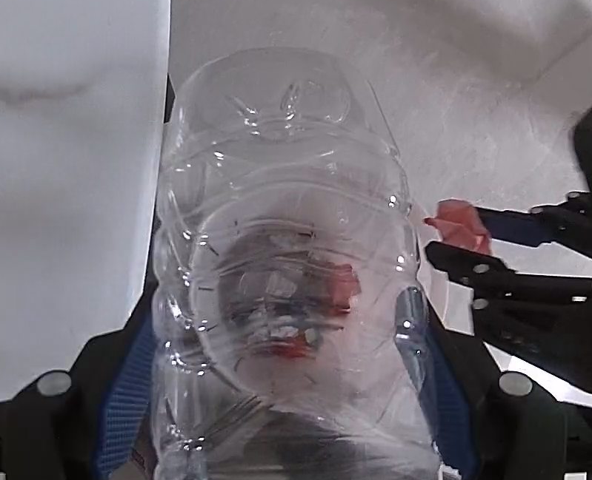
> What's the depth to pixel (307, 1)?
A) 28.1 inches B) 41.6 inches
B) 41.6 inches
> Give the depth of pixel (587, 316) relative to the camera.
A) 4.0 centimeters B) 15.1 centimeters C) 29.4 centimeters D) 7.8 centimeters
B) 15.1 centimeters
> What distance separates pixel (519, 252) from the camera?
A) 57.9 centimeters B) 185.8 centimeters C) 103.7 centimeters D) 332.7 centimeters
C) 103.7 centimeters
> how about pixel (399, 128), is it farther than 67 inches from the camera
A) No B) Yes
A) No
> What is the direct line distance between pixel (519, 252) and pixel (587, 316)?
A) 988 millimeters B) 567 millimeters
A) 988 millimeters
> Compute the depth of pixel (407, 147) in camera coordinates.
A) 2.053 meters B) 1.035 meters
B) 1.035 meters
